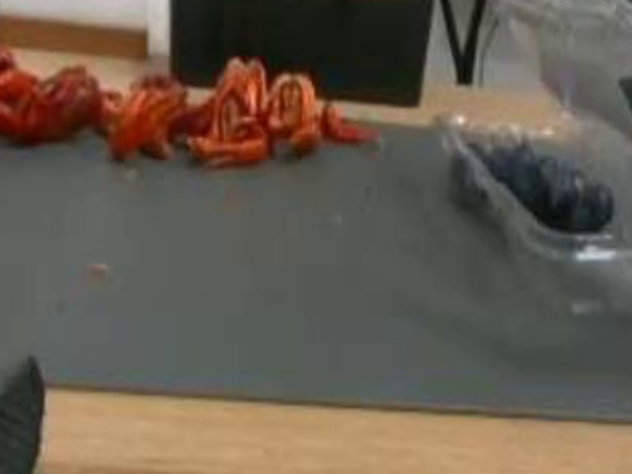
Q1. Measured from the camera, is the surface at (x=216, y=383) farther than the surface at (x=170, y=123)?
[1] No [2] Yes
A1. 1

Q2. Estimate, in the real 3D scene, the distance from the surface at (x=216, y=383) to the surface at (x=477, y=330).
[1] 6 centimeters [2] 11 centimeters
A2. 2

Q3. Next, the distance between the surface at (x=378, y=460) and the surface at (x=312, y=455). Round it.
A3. 2 centimeters

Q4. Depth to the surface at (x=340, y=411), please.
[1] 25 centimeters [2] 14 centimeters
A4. 1

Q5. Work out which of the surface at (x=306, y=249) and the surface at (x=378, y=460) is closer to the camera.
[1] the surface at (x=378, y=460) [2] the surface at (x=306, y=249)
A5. 1

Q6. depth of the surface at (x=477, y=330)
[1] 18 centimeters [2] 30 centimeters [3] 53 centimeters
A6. 2

